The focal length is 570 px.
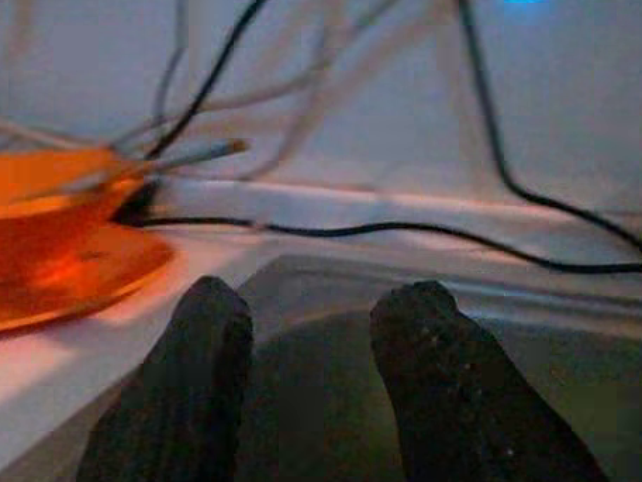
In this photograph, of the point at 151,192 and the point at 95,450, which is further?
the point at 151,192

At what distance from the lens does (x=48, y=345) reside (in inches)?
10.19

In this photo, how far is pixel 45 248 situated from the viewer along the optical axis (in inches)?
11.25

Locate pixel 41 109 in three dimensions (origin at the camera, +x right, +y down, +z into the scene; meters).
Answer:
(-0.242, -0.114, 0.484)

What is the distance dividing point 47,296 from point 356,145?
22.9 cm

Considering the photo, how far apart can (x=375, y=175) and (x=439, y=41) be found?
97mm

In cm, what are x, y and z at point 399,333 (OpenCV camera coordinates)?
(1.2, 1.5, 9.3)

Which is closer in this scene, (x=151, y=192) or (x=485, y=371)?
(x=485, y=371)

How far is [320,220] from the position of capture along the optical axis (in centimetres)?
42.9

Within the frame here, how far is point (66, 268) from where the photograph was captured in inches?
12.58

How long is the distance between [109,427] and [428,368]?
43mm

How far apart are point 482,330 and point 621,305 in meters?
0.30

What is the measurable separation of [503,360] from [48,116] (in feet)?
1.63

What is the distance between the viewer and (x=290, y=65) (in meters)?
0.41

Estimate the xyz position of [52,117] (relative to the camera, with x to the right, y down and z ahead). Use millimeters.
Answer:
(-232, -106, 482)

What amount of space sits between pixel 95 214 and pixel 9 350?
0.08m

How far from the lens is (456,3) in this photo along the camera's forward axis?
1.187 ft

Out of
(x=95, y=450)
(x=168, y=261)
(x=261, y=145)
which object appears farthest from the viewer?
(x=261, y=145)

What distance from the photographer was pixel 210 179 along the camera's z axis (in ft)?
1.48

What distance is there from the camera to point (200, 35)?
1.369ft

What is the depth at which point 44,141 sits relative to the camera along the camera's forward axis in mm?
492

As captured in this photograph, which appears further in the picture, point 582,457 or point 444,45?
point 444,45

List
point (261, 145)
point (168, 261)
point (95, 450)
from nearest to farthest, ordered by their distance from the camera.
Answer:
point (95, 450) → point (168, 261) → point (261, 145)
